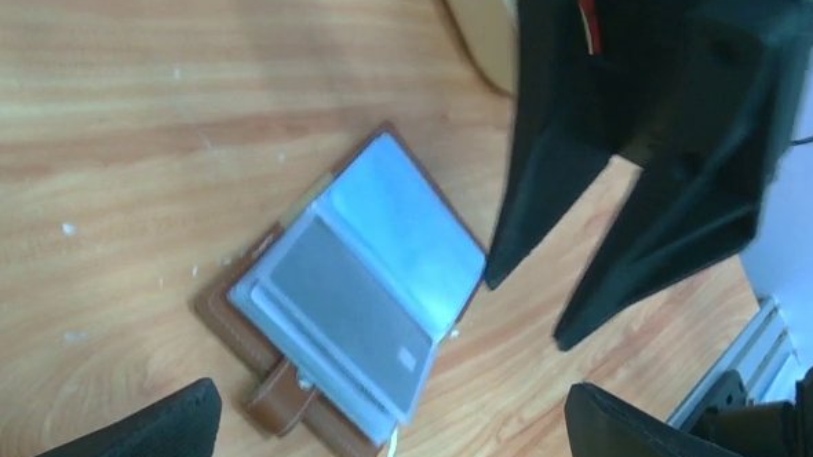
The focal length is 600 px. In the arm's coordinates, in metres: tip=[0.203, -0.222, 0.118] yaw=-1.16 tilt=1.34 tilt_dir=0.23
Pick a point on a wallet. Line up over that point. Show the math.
Wallet: pixel (285, 402)
Where the gripper would land: (218, 450)
Error right in the image ≈ 0.021 m
Error up in the image ≈ 0.020 m
Image right, in the arm's axes = (cos(yaw), sin(yaw)) = (cos(-1.16), sin(-1.16)) = (0.399, -0.917)
Image up, in the arm's axes = (-sin(yaw), cos(yaw)) = (0.917, 0.399)
Move = error right × image right + error up × image up = 0.021 × (0.399, -0.917) + 0.020 × (0.917, 0.399) = (0.027, -0.011) m
New position = tip + move = (0.203, -0.222) + (0.027, -0.011) = (0.230, -0.233) m
Distance to move = √(0.027² + (-0.011)²) = 0.029 m
Lined up before the move (within 0.02 m)? 0.029 ≥ 0.02, so no
